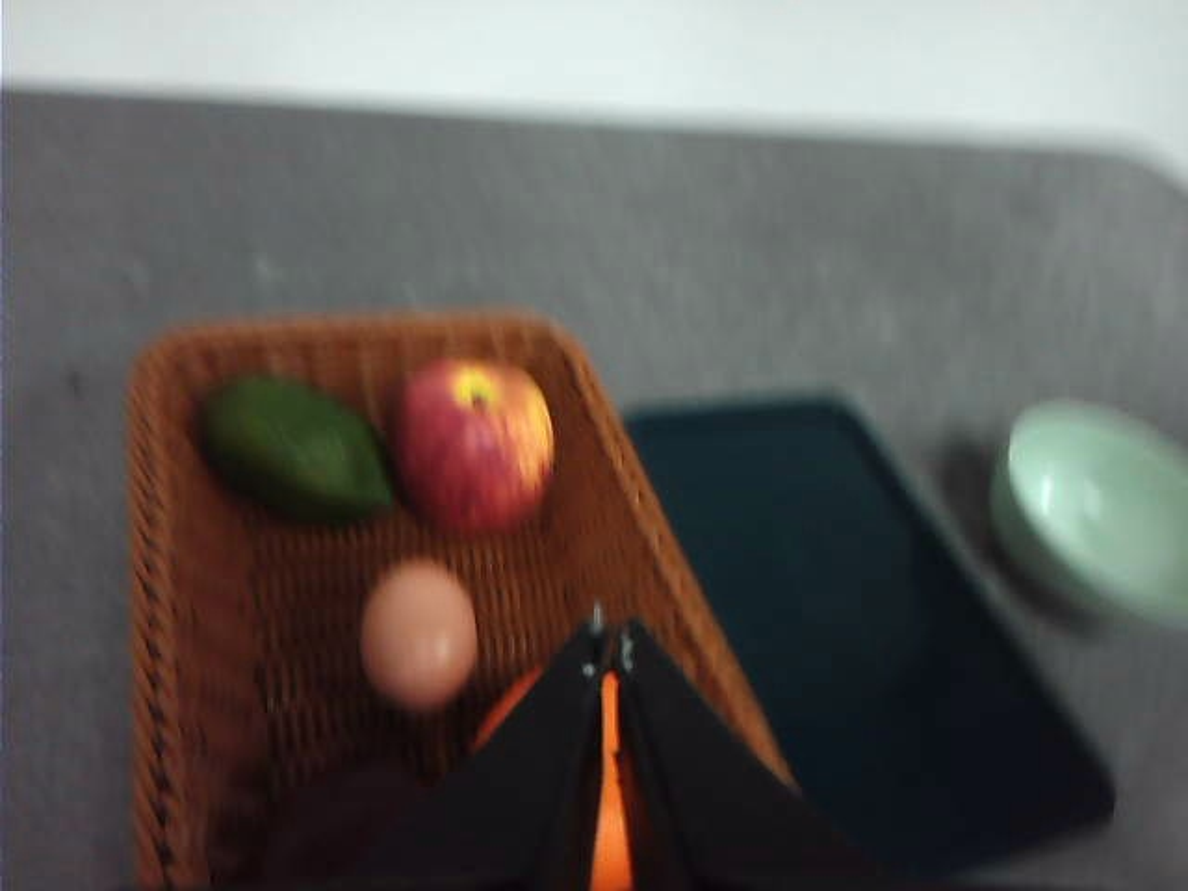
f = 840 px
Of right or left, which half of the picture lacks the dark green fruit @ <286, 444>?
Right

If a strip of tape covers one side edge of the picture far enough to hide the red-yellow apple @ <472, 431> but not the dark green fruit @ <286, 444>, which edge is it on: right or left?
Right

